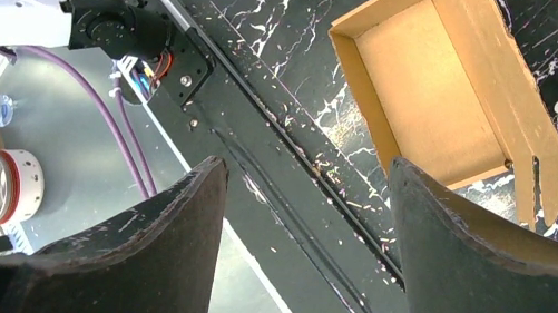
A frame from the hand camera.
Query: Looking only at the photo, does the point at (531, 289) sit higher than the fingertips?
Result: No.
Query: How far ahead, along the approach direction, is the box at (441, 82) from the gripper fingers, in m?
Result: I'd say 0.21 meters.
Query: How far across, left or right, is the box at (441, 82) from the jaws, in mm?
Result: From here, 123 millimeters to the right.
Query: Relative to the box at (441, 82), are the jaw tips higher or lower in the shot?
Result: The jaw tips are lower in the shot.
